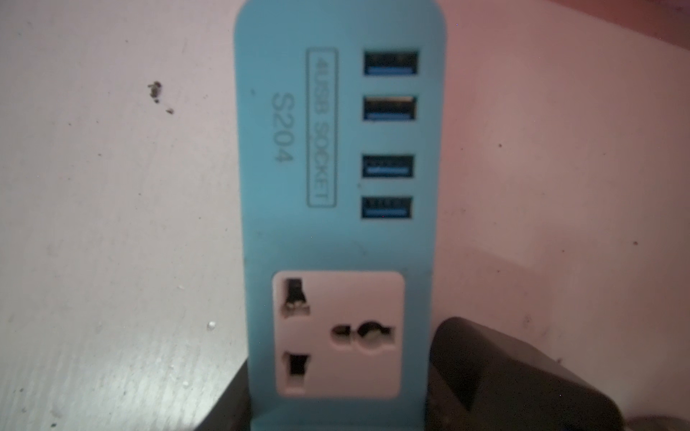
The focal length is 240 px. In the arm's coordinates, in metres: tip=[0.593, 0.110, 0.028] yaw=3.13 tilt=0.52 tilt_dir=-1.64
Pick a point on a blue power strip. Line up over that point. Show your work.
Blue power strip: at (335, 156)
Spot straight below the gripper: (334, 338)
Gap right in the picture ≈ -0.002 m
Gap up in the picture ≈ 0.061 m
Picture right, in the arm's axes = (cos(yaw), sin(yaw)) = (cos(3.13), sin(3.13)) = (-1.000, 0.012)
Picture up, in the arm's axes = (-sin(yaw), cos(yaw)) = (-0.012, -1.000)
Move = gap right × picture right + gap up × picture up = -0.002 × (-1.000, 0.012) + 0.061 × (-0.012, -1.000) = (0.001, -0.061) m
New position = tip + move = (0.593, 0.110) + (0.001, -0.061) = (0.594, 0.049) m
Distance to move = √(0.001² + (-0.061)²) = 0.061 m
Lined up before the move (within 0.02 m)? 0.061 ≥ 0.02, so no
